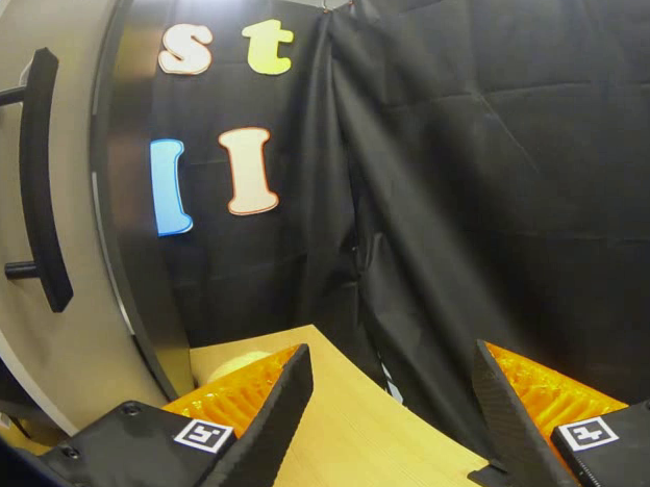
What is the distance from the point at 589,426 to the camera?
0.055 m

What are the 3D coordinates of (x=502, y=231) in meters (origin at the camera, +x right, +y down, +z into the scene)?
(0.384, -0.024, 0.647)

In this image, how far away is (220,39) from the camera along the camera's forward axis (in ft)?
2.827

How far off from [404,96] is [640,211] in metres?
0.690

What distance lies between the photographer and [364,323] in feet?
3.674

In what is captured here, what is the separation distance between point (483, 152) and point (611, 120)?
11.90 inches

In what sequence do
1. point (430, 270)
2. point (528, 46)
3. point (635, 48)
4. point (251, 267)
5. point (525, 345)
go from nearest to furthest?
point (635, 48)
point (528, 46)
point (525, 345)
point (430, 270)
point (251, 267)

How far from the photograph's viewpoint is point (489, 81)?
0.601 m

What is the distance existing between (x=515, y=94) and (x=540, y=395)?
71.6 cm

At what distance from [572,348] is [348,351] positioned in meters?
0.773

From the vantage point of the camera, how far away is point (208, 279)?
0.950 metres

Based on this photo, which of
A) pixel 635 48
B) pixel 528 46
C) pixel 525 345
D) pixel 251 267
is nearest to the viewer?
pixel 635 48

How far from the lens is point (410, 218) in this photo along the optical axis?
869mm

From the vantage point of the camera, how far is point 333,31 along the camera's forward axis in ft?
3.446

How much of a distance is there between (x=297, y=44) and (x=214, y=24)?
0.353 m

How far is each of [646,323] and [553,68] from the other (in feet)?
2.071

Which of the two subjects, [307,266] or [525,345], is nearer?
[525,345]

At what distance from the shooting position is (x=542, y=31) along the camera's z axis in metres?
0.458

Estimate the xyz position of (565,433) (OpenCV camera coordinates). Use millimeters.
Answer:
(58, 61, 57)

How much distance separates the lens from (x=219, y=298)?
3.201 ft

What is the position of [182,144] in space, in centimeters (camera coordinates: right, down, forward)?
(-41.6, -30.1, 84.5)

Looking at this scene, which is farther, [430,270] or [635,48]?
[430,270]

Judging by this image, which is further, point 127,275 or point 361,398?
point 361,398
